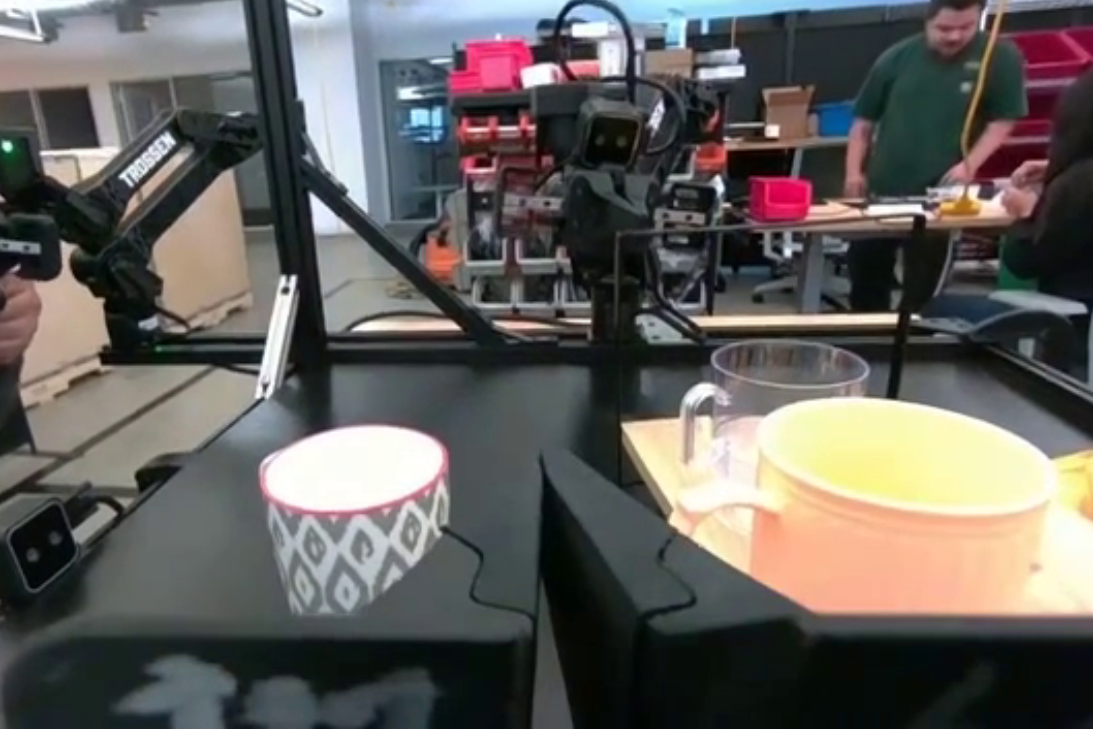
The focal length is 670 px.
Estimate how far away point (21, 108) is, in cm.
433.9
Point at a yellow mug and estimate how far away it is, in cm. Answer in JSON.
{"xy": [883, 453], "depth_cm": 24.9}
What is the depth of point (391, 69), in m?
4.684
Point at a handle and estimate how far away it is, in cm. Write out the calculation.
Location: (711, 498)
Edges: (678, 513), (766, 492)
Size in the image = sqrt((766 - 678)**2 + (513 - 492)**2) = 90 px
Physical size ~ 3.1 cm
Distance = focal length * physical size / size in the image = 670 * 3.1 / 90 = 23.1 cm
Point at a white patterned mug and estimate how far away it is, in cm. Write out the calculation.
Location: (354, 482)
Edges: (272, 534), (447, 502)
Size in the image = sqrt((447 - 272)**2 + (534 - 502)**2) = 178 px
Physical size ~ 7.5 cm
Distance = focal length * physical size / size in the image = 670 * 7.5 / 178 = 28.2 cm
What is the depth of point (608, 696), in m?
0.069
